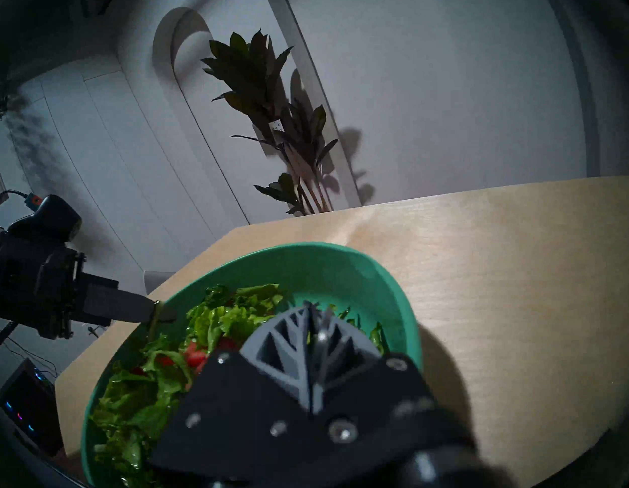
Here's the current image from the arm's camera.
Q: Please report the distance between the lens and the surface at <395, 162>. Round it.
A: 59 inches.
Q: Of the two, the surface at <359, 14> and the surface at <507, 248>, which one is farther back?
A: The surface at <359, 14>.
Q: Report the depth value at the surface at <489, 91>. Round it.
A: 36 inches.
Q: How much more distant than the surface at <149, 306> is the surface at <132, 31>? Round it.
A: 54 inches.
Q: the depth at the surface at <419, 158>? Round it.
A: 55 inches.
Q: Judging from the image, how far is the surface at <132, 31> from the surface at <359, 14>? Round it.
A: 78 inches.
